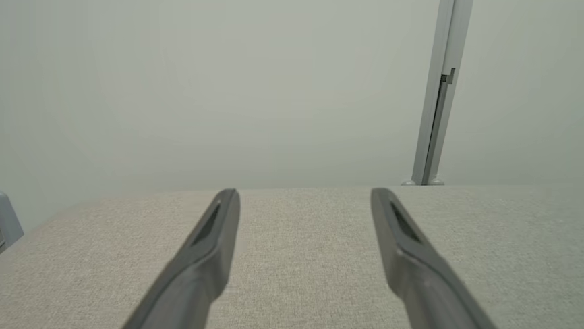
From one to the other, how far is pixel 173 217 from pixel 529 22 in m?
0.713

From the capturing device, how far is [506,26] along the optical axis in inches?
23.54

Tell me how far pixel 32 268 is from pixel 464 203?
479 mm

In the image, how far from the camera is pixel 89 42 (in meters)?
0.576

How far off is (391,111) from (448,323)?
641 mm

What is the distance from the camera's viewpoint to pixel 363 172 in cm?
71.9

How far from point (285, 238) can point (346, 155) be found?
387 mm

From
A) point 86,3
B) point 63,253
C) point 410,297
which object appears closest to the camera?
point 410,297

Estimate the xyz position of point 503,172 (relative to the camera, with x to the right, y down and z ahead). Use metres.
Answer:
(0.489, 0.020, 0.735)

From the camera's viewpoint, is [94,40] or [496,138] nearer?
[94,40]

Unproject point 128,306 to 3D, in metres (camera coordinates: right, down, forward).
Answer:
(-0.131, 0.114, 0.273)

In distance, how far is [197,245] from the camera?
83mm

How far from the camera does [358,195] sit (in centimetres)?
43.3

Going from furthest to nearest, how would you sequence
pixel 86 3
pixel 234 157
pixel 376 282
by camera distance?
pixel 234 157 > pixel 86 3 > pixel 376 282

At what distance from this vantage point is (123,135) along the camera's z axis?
0.664 metres

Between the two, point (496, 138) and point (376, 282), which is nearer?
point (376, 282)

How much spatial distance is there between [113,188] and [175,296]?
0.735 m

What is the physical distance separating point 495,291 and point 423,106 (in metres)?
0.466

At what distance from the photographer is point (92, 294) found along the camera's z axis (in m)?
0.287

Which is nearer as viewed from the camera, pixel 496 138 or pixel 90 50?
pixel 90 50

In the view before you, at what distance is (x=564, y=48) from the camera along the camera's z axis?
610mm

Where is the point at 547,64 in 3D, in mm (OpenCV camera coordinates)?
(520, -203, 625)

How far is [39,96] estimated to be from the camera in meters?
0.612
